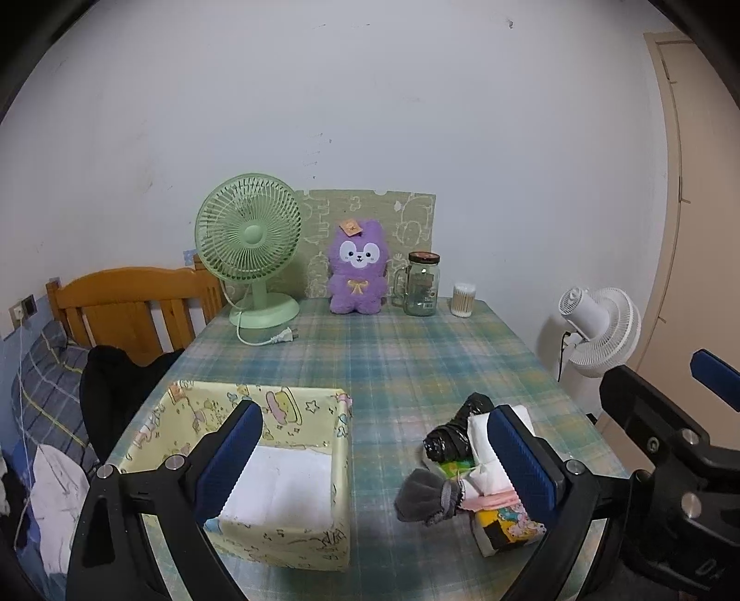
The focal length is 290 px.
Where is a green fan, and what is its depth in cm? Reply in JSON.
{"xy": [248, 224], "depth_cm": 45.2}
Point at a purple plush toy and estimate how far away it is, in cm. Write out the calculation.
Location: (358, 257)
Edge pixels: (330, 266), (385, 267)
Span in pixels = √((385 - 330)² + (267 - 266)²) = 55 px
True span ≈ 12.4 cm
Distance from the camera = focal length × true span / span in pixels = 290 × 12.4 / 55 = 65.4 cm
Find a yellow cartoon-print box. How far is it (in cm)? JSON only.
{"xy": [301, 418], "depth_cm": 27.3}
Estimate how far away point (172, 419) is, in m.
0.231
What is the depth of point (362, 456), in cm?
30.7
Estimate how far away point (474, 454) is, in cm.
25.5
